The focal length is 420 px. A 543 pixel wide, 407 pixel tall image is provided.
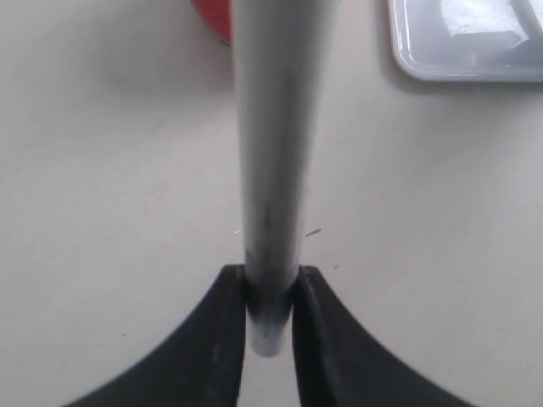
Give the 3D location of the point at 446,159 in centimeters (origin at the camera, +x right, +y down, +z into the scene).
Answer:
(15.1, -2.1, 35.8)

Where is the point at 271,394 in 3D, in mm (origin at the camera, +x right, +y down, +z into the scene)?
(1, 154, 309)

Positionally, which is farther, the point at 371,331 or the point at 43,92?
the point at 43,92

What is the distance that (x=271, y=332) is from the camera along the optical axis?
119 millimetres

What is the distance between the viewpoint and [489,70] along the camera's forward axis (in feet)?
1.23

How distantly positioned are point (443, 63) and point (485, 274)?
0.611ft

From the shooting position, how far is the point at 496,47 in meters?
0.39

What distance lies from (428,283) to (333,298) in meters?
0.27

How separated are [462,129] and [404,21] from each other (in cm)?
11.2

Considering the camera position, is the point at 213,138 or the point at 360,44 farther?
the point at 360,44

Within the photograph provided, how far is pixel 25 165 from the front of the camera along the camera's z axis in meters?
0.34

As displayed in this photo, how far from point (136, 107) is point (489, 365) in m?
0.35

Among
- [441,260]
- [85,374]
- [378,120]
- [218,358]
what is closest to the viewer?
[218,358]

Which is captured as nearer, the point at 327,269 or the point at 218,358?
the point at 218,358

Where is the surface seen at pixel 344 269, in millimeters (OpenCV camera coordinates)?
(60, 68, 334)

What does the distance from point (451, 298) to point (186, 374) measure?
0.31 m

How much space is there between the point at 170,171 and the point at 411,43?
0.798 ft

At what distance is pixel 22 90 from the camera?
0.36 metres

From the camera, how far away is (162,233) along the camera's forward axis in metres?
0.33

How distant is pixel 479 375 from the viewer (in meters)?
0.32

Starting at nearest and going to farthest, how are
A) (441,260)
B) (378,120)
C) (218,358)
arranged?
(218,358)
(441,260)
(378,120)

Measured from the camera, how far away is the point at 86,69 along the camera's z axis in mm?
363

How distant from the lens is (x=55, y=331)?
0.32 metres
